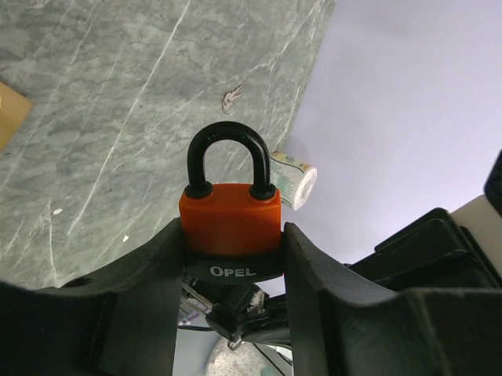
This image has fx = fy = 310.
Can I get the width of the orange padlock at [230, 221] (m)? 0.040 m
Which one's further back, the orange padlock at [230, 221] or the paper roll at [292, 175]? the paper roll
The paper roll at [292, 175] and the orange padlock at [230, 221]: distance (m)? 0.498 m
